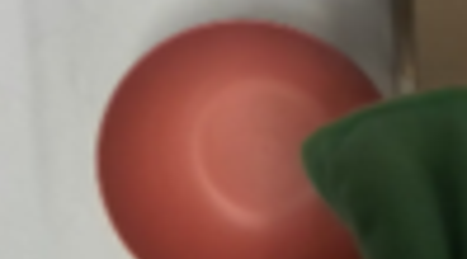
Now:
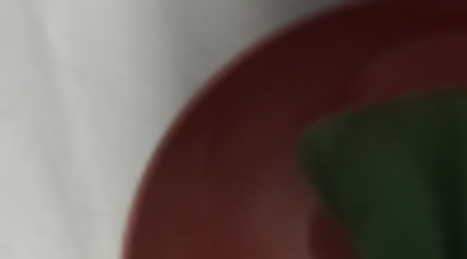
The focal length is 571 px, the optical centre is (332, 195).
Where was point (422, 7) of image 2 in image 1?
[268, 28]
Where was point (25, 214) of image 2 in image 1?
[52, 93]
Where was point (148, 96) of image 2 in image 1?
[134, 39]
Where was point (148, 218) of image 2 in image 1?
[117, 106]
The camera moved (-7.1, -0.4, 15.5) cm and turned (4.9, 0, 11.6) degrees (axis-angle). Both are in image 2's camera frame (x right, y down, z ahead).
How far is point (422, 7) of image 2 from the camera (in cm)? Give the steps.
In image 1: (268, 28)
Lens distortion: small
With the camera's turn undone = (268, 28) rotated by (-4.9, 0, -11.6) degrees = (242, 95)
Shift in x = 242 − 422 = -180 px
Pixels from centre = 242 − 332 = -90 px
Depth = (focal length × move right − pixels from centre × move ahead) ÷ shift = (571 × (-7.1) − (-90) × 15.5) ÷ (-180) = (-4054.1 − (-1395)) ÷ (-180) = -2659.1 ÷ (-180) = 14.8 cm
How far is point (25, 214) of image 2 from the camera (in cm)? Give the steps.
In image 1: (52, 93)
Lens distortion: small
With the camera's turn undone = (52, 93) rotated by (-4.9, 0, -11.6) degrees = (44, 200)
Shift in x = 44 − 25 = 19 px
Pixels from centre = 44 − 332 = -288 px
Depth = (focal length × move right − pixels from centre × move ahead) ÷ shift = (571 × (-7.1) − (-288) × 15.5) ÷ 19 = (-4054.1 − (-4464)) ÷ 19 = 409.9 ÷ 19 = 21.6 cm
